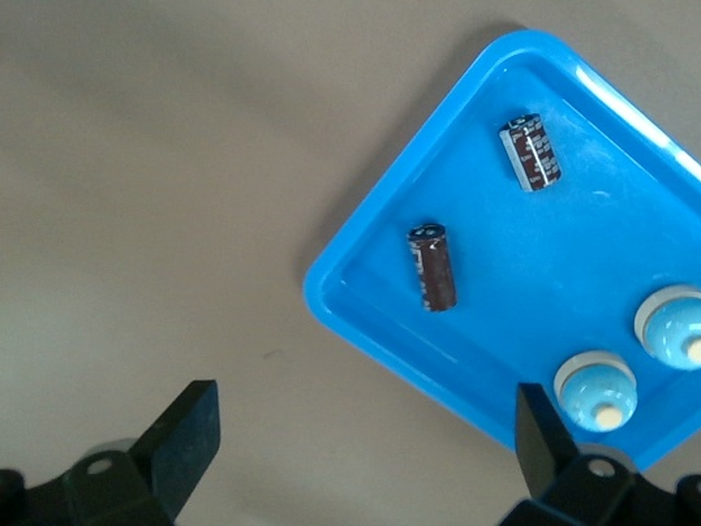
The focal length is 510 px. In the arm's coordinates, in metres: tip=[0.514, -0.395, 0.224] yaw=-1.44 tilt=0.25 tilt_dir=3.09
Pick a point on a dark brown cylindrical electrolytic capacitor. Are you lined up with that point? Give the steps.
Dark brown cylindrical electrolytic capacitor: pixel (428, 238)
Spot straight below the gripper: (398, 200)
Offset right in the image ≈ 0.022 m
Offset up in the image ≈ -0.020 m
Image right, in the arm's axes = (cos(yaw), sin(yaw)) = (cos(-1.44), sin(-1.44)) = (0.130, -0.991)
Image up, in the arm's axes = (-sin(yaw), cos(yaw)) = (0.991, 0.130)
Move = offset right * image right + offset up * image up = 0.022 * (0.130, -0.991) + (-0.020) * (0.991, 0.130) = (-0.017, -0.024) m
Goal = tip + move = (0.514, -0.395) + (-0.017, -0.024) = (0.497, -0.419) m
Distance to move = sqrt((-0.017)^2 + (-0.024)^2) = 0.029 m
Lined up (within 0.02 m)? 0.029 >= 0.02, so no
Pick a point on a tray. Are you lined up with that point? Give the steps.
Tray: pixel (558, 264)
Spot straight below the gripper: (398, 200)
Offset right in the image ≈ 0.123 m
Offset up in the image ≈ -0.054 m
Image right, in the arm's axes = (cos(yaw), sin(yaw)) = (cos(-1.44), sin(-1.44)) = (0.130, -0.991)
Image up, in the arm's axes = (-sin(yaw), cos(yaw)) = (0.991, 0.130)
Move = offset right * image right + offset up * image up = 0.123 * (0.130, -0.991) + (-0.054) * (0.991, 0.130) = (-0.038, -0.129) m
Goal = tip + move = (0.514, -0.395) + (-0.038, -0.129) = (0.476, -0.524) m
Distance to move = sqrt((-0.038)^2 + (-0.129)^2) = 0.134 m
Lined up (within 0.02 m)? 0.134 >= 0.02, so no
